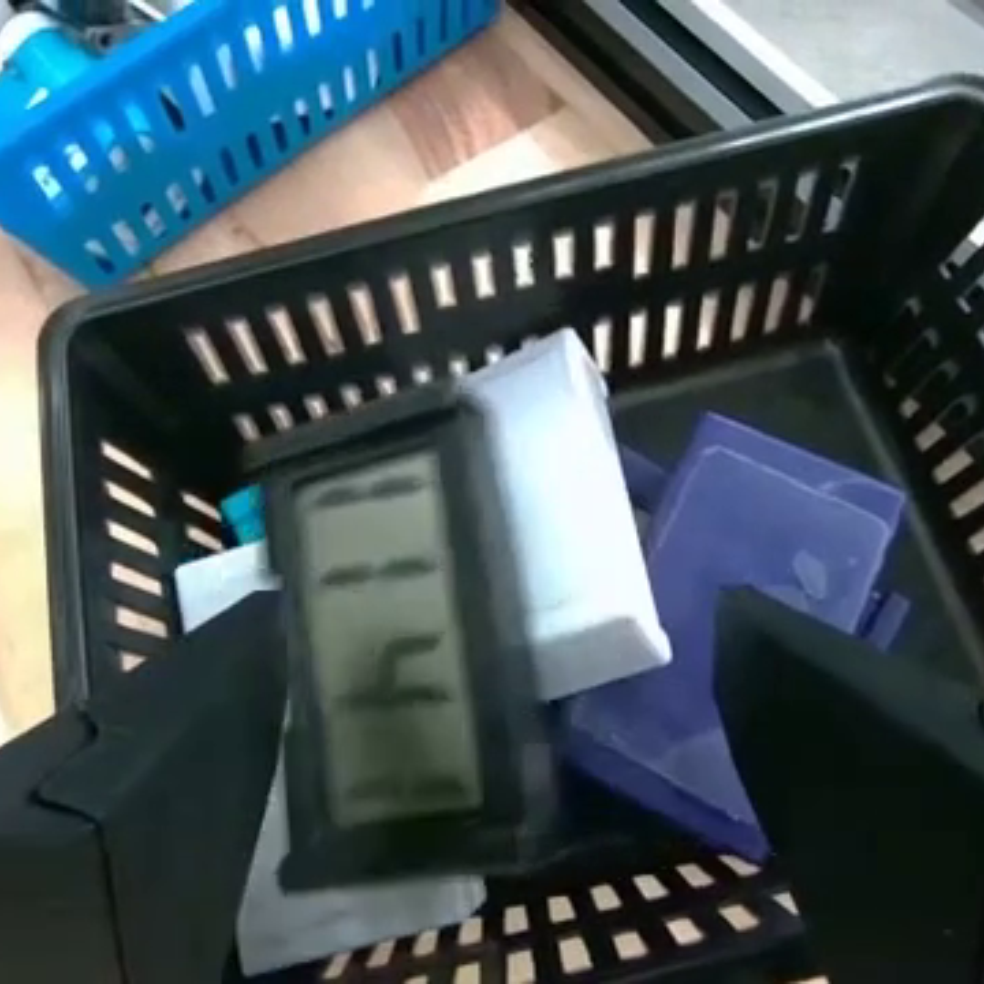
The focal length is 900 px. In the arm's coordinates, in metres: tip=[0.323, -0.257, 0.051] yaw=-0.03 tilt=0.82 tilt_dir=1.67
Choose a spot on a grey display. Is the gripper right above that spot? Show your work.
Grey display: at (381, 605)
Spot straight below the gripper: (524, 653)
Offset right in the image ≈ -0.019 m
Offset up in the image ≈ 0.007 m
Image right, in the arm's axes = (cos(yaw), sin(yaw)) = (cos(-0.03), sin(-0.03)) = (1.000, -0.030)
Image up, in the arm's axes = (-sin(yaw), cos(yaw)) = (0.030, 1.000)
Move = offset right · image right + offset up · image up = -0.019 · (1.000, -0.030) + 0.007 · (0.030, 1.000) = (-0.019, 0.008) m
Target = tip + move = (0.323, -0.257) + (-0.019, 0.008) = (0.304, -0.249) m
Length of the move = √((-0.019)² + 0.008²) = 0.021 m
Lined up (within 0.02 m)? 0.021 ≥ 0.02, so no
